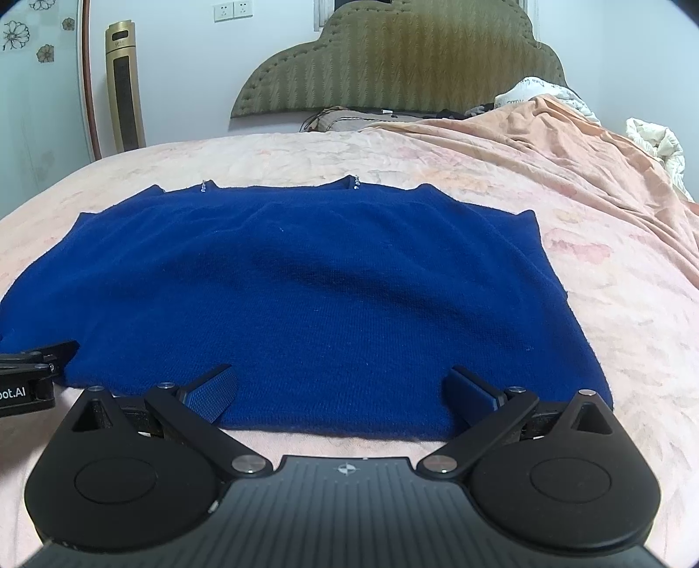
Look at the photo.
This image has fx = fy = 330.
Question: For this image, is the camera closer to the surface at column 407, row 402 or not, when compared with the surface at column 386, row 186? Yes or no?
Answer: yes

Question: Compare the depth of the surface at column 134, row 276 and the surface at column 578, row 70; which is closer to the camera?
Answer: the surface at column 134, row 276

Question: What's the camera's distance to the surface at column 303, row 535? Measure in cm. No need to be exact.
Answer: 4 cm

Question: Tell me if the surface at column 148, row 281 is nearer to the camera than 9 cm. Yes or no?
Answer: no

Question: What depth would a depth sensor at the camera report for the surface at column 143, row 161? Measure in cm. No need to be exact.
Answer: 53 cm

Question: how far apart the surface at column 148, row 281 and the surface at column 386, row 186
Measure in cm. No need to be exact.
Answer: 26 cm

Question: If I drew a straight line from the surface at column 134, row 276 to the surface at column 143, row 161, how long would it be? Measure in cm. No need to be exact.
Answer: 51 cm

